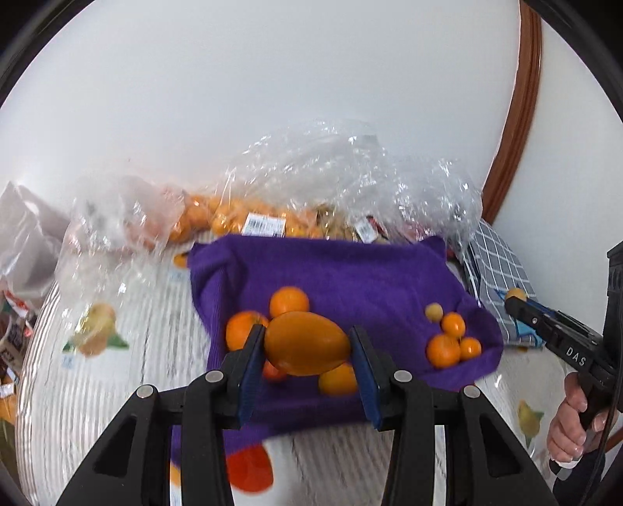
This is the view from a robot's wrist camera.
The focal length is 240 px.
Give me the depth of the point at <250, 345>. [m]
Answer:
0.094
Compare the depth of the point at <429, 318> and the point at <328, 98>. Which is farther?
Answer:
point at <328, 98>
How far off is the point at <418, 393> from whoever took this picture (m)?
Answer:
0.064
How far is it from the point at <418, 393> over to the point at <328, 98> (m)?
Answer:
0.428
Check which of the point at <262, 107> and the point at <344, 138> is farther from the camera.
Answer:
point at <262, 107>
How far does the point at <442, 153> lie from the point of view of this shot (m)?
Answer:
0.454
Q: distance between the point at <262, 107> and the point at <344, 138> (m)?
Answer:
0.158
Distance between the point at <250, 345> and the point at <429, 318> please
[m]
Answer:
0.261
